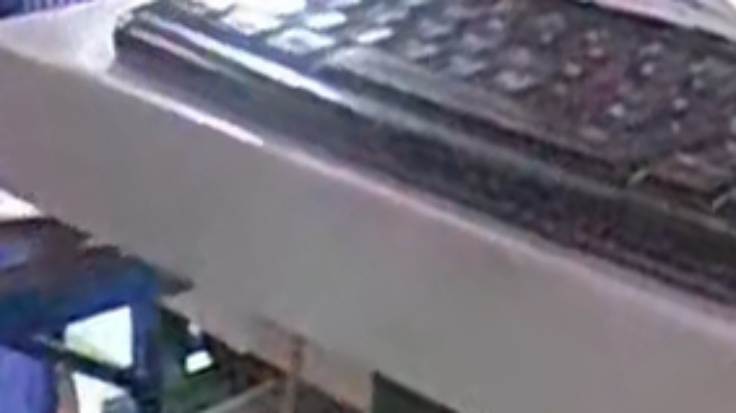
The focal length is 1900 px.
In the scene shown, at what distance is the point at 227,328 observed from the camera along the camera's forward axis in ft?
8.767

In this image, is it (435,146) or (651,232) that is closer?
(651,232)

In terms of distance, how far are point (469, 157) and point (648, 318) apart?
0.310 feet

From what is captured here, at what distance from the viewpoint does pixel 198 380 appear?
8.798 ft

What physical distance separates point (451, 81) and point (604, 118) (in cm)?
4.9

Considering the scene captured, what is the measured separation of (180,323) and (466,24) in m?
2.099

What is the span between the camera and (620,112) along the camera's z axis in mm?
545

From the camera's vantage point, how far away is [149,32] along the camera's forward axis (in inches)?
24.62

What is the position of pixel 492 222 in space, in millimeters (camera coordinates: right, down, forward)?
(34, 4, 529)

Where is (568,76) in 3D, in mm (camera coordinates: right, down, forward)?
(60, -39, 572)

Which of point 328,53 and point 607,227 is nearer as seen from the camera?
point 607,227

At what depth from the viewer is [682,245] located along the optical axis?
0.484m

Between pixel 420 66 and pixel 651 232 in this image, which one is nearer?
pixel 651 232

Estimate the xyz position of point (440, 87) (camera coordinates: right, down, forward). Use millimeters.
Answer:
(21, -35, 563)

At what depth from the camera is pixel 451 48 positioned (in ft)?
1.945

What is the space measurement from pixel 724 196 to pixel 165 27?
0.675ft

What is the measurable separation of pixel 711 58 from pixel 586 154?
85mm

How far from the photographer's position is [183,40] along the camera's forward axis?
2.006 feet

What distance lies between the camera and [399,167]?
56.1 cm

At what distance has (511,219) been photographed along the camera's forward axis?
532 mm

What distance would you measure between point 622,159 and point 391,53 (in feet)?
0.302
